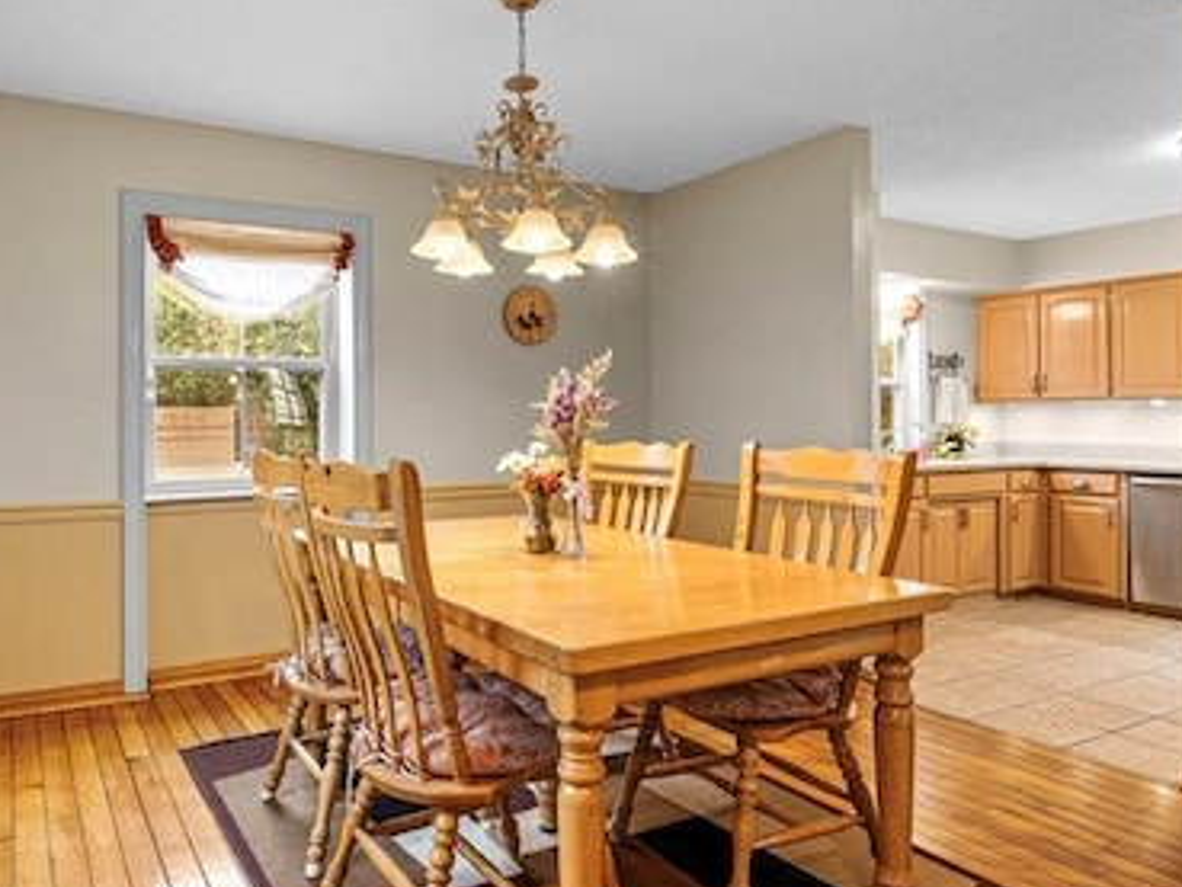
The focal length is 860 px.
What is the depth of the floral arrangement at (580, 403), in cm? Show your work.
Edges: (612, 351), (550, 445)
Actual span: about 29.8 cm
Span in the image = sqrt((612 - 550)^2 + (445 - 351)^2) = 113 px
Distance from the camera = focal length * actual span / span in the image = 860 * 29.8 / 113 = 226.8 cm
